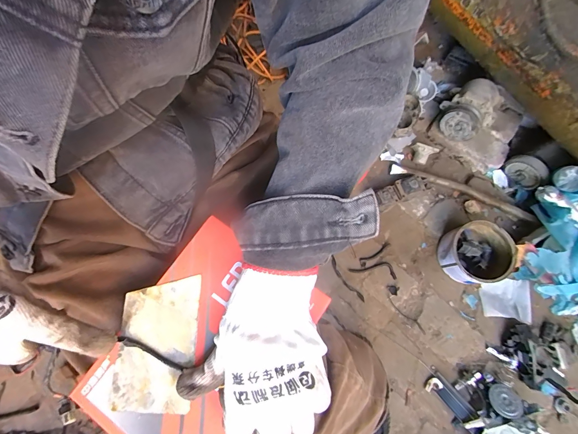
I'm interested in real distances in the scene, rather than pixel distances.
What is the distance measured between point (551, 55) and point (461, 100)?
0.215m

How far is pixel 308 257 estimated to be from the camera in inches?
9.48

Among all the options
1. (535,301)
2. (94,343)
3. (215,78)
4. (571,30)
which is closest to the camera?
(94,343)

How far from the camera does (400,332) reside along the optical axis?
2.589ft

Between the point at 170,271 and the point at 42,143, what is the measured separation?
0.183m

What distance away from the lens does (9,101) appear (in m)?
0.124

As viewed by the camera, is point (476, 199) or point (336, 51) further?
point (476, 199)

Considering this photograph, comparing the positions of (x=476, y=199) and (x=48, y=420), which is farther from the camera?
(x=476, y=199)

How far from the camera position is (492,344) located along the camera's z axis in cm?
78.1

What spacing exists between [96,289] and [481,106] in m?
0.971

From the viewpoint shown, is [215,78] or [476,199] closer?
[215,78]

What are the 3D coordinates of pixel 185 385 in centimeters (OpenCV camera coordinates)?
(-8.9, 14.4, 26.2)

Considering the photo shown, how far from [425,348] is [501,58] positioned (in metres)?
0.736

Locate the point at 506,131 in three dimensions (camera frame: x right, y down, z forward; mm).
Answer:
(660, -261, 930)

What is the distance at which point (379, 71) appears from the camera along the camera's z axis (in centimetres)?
21.5

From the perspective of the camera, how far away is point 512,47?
27.65 inches

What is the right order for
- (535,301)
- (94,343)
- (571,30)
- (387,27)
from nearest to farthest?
(387,27)
(94,343)
(571,30)
(535,301)

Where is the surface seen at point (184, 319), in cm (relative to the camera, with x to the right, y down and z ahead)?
(-10.1, 9.9, 29.5)

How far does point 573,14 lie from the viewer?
23.86 inches

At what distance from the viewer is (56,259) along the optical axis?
0.332m

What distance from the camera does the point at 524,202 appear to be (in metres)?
0.887

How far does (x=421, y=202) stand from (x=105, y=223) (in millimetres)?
797

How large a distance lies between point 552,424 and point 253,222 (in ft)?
3.213
